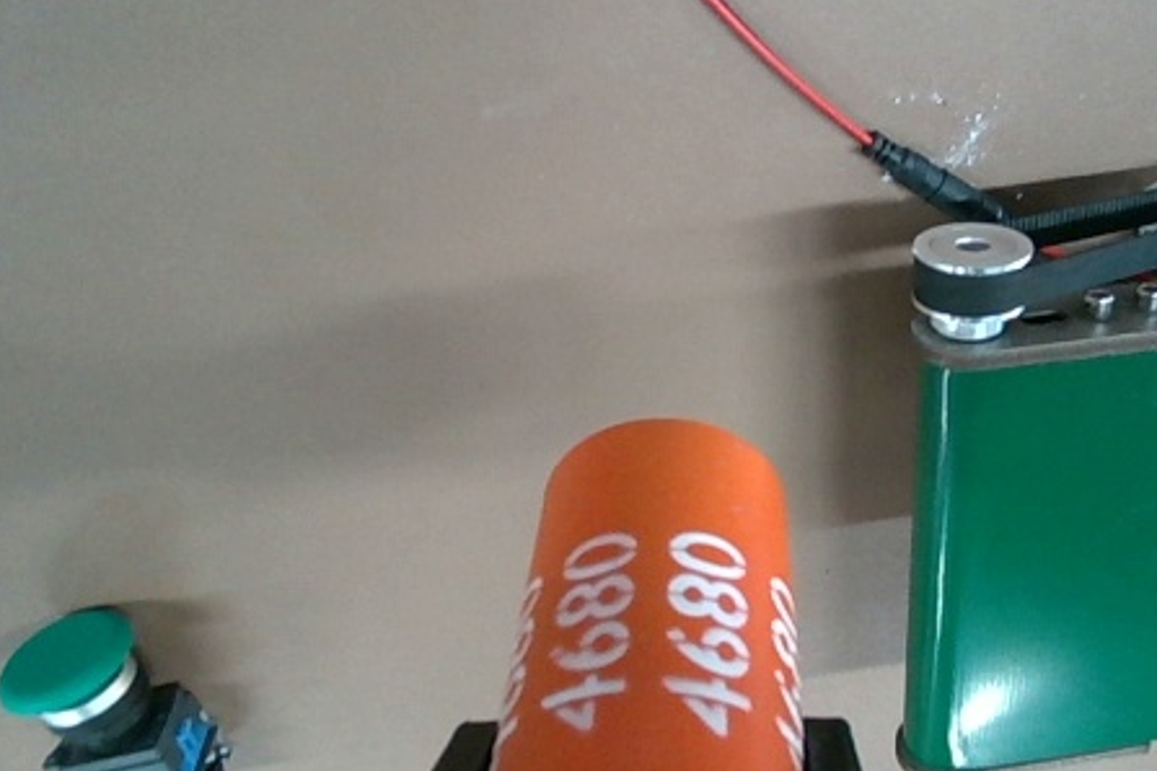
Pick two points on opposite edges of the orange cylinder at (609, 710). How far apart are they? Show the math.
Physical span ≈ 4.0 cm
Edge pixels: (503, 710), (798, 710)
Span in the image = 798 − 503 = 295 px
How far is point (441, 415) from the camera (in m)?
0.305
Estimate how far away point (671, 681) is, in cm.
12.9
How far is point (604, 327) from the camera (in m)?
0.298
